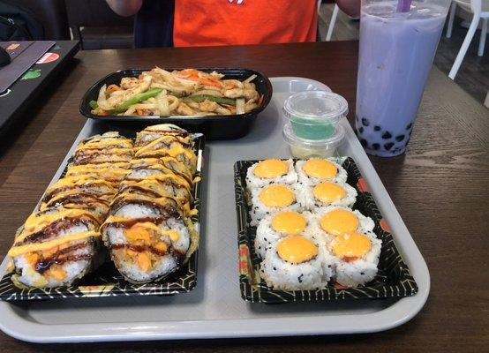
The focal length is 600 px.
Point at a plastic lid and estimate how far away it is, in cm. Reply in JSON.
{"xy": [314, 142], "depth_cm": 58.1}
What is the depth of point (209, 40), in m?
0.878
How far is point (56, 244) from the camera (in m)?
0.459
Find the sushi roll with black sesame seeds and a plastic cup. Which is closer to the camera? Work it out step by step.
Sushi roll with black sesame seeds: at (296, 265), depth ≈ 45.6 cm
Plastic cup: at (313, 144), depth ≈ 58.1 cm
Depths: 45.6 < 58.1
Answer: sushi roll with black sesame seeds
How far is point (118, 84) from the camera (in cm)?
70.2
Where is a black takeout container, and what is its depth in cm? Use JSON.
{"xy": [187, 123], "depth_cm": 60.5}
